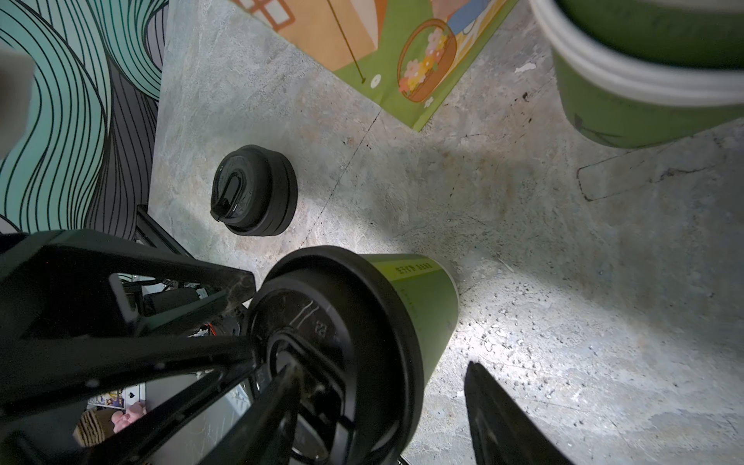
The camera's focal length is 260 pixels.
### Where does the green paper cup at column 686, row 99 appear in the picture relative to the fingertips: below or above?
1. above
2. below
1

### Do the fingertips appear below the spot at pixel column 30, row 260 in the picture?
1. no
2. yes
2

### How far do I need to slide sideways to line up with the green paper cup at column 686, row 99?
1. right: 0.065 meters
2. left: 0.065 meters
1

